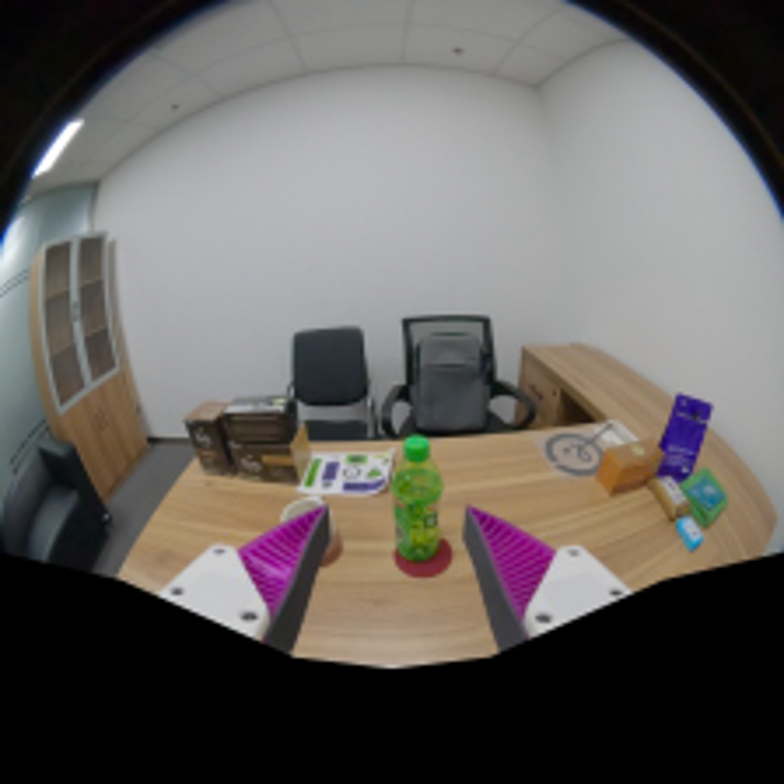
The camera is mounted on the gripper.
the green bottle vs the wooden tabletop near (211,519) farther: The wooden tabletop.
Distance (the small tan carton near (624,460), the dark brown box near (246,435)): 73.1 centimeters.
